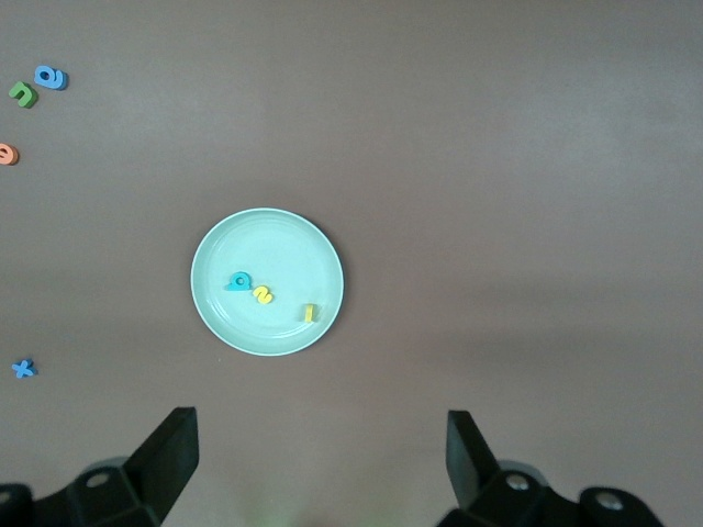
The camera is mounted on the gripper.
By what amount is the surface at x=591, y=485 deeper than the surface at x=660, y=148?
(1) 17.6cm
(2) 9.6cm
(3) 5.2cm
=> 2
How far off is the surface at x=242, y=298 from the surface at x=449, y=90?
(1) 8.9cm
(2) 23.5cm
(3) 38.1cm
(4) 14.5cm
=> 3
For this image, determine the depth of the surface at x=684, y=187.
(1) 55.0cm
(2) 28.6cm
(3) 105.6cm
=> 1
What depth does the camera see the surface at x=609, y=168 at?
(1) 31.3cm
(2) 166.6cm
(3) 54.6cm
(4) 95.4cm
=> 3
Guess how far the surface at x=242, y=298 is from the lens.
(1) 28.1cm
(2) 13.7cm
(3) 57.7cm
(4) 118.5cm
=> 3
